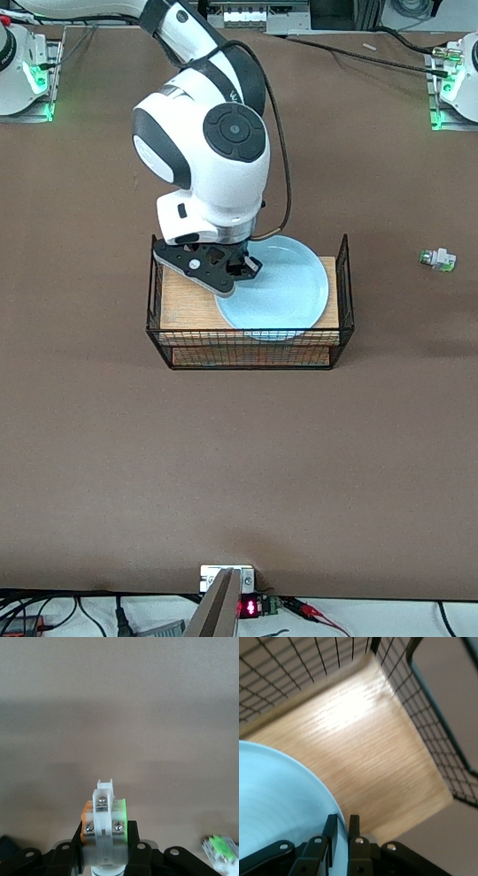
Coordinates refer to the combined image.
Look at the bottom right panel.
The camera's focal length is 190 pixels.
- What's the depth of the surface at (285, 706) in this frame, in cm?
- Its depth is about 16.2 centimetres.
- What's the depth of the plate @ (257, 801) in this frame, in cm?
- Its depth is about 15.5 centimetres.
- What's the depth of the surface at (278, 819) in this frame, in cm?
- Its depth is about 15.6 centimetres.
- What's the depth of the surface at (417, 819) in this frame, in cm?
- Its depth is about 17.1 centimetres.
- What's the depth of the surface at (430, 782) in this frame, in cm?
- Its depth is about 17.0 centimetres.
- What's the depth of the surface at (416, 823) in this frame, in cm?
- Its depth is about 17.1 centimetres.
